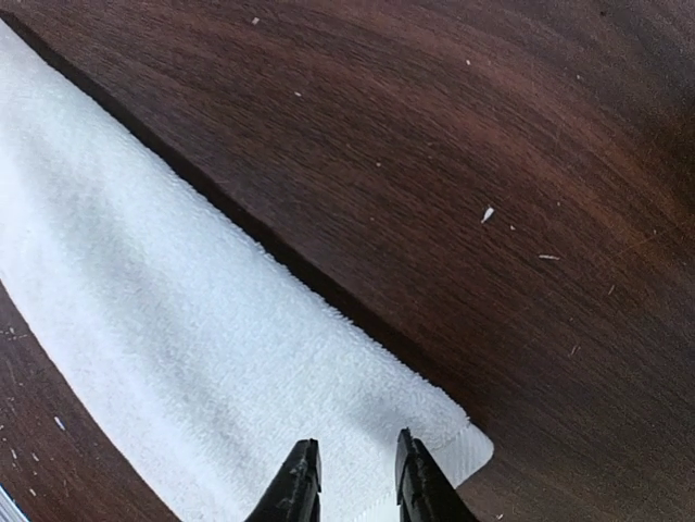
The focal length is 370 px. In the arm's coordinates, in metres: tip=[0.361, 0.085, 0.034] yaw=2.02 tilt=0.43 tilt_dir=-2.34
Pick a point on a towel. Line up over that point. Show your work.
Towel: pixel (206, 361)
Going straight down, the gripper lands at: (367, 426)
Error right in the picture ≈ -0.058 m
Error up in the picture ≈ 0.019 m
Picture right, in the arm's axes = (cos(yaw), sin(yaw)) = (cos(2.02), sin(2.02)) = (-0.434, 0.901)
Picture up, in the arm's axes = (-sin(yaw), cos(yaw)) = (-0.901, -0.434)
Move = error right * picture right + error up * picture up = -0.058 * (-0.434, 0.901) + 0.019 * (-0.901, -0.434) = (0.008, -0.061) m
Goal = tip + move = (0.361, 0.085) + (0.008, -0.061) = (0.369, 0.024) m
Distance to move = sqrt(0.008^2 + (-0.061)^2) = 0.062 m
Lined up before moving (within 0.02 m)? 0.062 >= 0.02, so no
